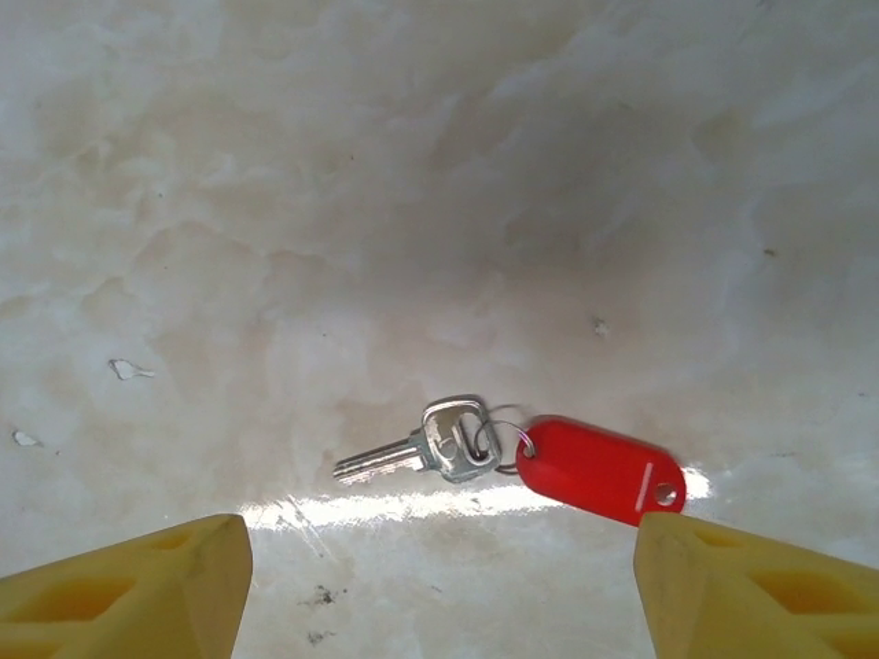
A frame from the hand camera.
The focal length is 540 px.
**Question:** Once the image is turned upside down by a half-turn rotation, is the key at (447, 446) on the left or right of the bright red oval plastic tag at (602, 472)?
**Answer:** right

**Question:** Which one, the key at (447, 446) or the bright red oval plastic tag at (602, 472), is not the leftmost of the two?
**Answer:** the bright red oval plastic tag

